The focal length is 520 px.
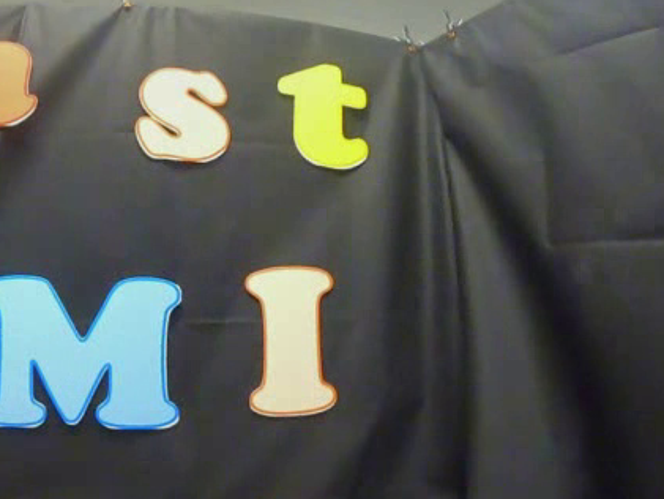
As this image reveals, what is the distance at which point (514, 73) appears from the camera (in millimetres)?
953

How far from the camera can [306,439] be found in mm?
876

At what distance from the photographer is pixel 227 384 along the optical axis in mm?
852

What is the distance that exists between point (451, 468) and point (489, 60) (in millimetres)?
933

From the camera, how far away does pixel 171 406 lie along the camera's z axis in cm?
80.2

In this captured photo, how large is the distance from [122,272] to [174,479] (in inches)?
16.91

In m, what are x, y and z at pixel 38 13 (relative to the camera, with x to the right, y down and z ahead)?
(-0.577, -0.624, 0.875)

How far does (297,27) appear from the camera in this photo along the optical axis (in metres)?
1.177

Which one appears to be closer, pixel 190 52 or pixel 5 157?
pixel 5 157

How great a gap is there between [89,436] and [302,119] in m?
0.836

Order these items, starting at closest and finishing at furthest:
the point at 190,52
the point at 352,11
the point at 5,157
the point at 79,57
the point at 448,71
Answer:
the point at 5,157 < the point at 79,57 < the point at 190,52 < the point at 448,71 < the point at 352,11

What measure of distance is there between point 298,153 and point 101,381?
0.640 meters

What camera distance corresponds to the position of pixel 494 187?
0.977m

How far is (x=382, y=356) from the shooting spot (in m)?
0.979

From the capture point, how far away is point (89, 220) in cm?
81.5

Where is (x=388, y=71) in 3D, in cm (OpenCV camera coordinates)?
(17.6, -50.8, 123.4)

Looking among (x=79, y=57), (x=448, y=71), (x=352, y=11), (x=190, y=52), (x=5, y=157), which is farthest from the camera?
(x=352, y=11)

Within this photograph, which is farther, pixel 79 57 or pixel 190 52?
pixel 190 52

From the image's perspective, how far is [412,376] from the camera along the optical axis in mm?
983

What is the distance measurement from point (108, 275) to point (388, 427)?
623 mm

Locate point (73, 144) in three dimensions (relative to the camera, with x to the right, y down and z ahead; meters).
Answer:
(-0.462, -0.235, 0.838)

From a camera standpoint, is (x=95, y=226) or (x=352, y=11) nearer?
(x=95, y=226)

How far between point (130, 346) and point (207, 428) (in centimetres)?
21.6
